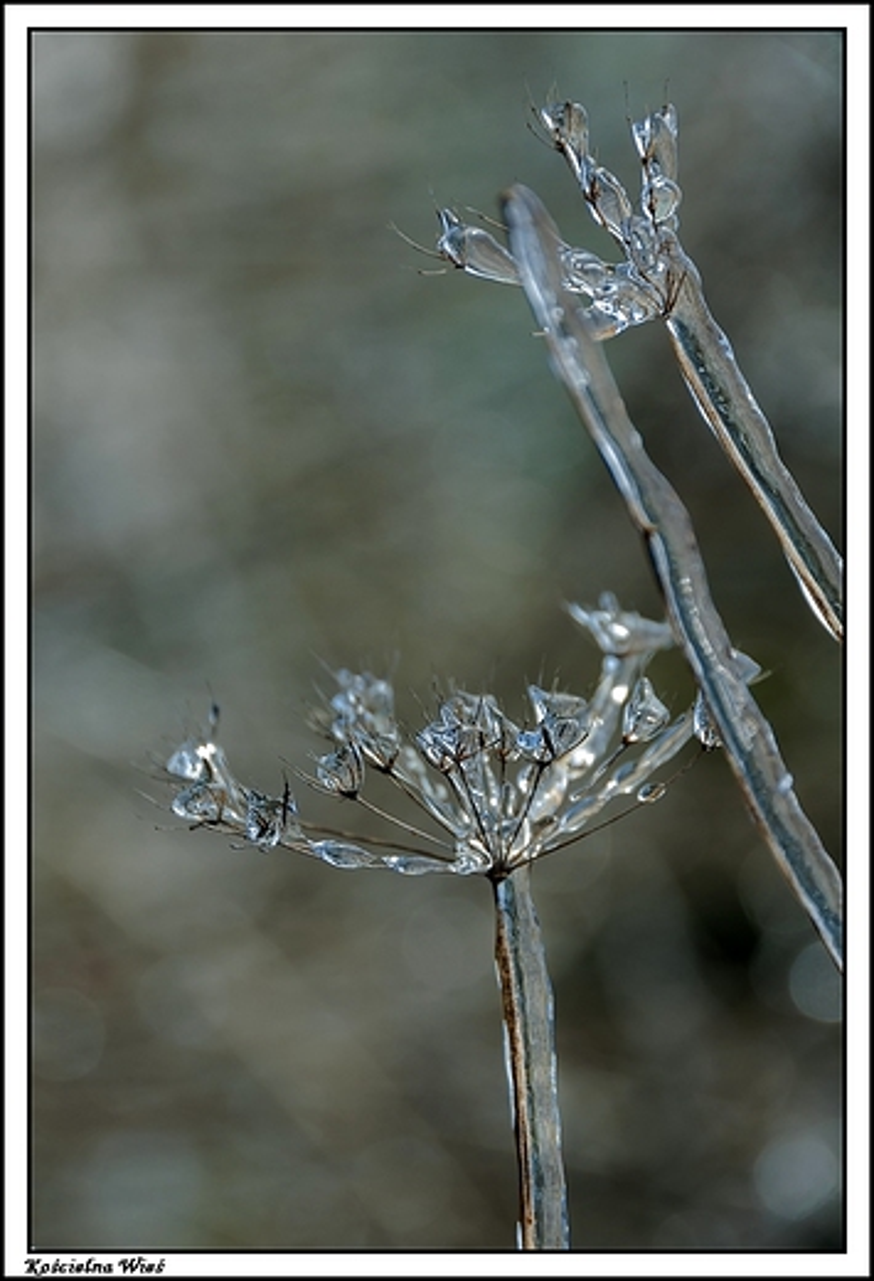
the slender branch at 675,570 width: 0.3cm.
